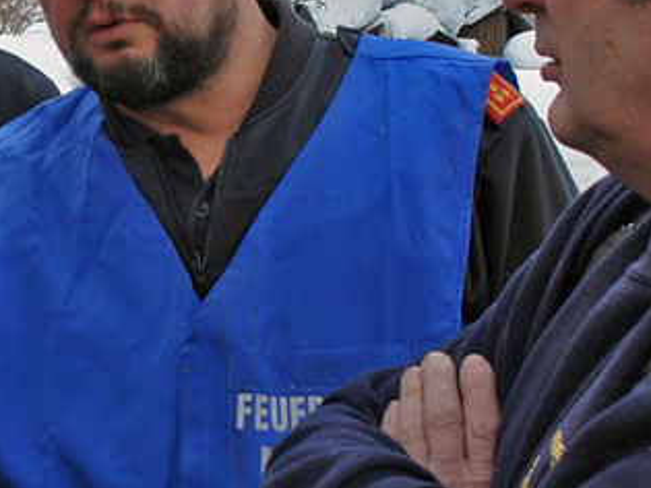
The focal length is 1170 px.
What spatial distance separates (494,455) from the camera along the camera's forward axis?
1461 mm

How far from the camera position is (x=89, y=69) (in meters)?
1.99

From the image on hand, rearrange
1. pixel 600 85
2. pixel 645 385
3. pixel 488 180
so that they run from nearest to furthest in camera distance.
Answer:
pixel 645 385 < pixel 600 85 < pixel 488 180

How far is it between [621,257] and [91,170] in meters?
0.97

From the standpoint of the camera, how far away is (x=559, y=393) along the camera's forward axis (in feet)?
4.35

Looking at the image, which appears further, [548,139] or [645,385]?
[548,139]

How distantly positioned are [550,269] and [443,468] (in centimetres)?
29

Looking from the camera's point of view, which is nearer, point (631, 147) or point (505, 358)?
point (631, 147)

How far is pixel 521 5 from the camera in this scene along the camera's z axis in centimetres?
136

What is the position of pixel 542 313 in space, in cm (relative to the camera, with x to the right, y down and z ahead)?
(27, 9, 150)

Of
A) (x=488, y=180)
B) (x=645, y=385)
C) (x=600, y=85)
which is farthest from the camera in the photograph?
(x=488, y=180)

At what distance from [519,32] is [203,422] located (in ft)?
58.9

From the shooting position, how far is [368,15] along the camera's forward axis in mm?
14776

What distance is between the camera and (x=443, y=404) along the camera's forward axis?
1.51 meters

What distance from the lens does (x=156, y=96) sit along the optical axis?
200 centimetres

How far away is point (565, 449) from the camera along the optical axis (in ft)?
3.72

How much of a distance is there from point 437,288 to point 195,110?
541 mm

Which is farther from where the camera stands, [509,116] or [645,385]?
[509,116]

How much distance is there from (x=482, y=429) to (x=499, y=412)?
35 millimetres

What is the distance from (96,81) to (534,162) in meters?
0.77

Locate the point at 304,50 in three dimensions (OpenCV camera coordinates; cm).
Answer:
(-4, -35, 211)

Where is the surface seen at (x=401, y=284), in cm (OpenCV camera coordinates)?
(12, 6, 189)

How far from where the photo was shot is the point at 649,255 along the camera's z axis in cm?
127
